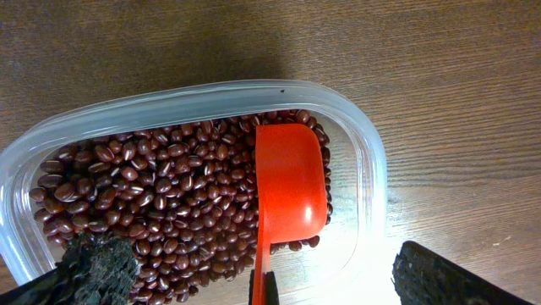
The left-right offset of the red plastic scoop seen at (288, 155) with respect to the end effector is one centimetre right.
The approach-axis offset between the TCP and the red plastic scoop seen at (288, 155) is four centimetres.
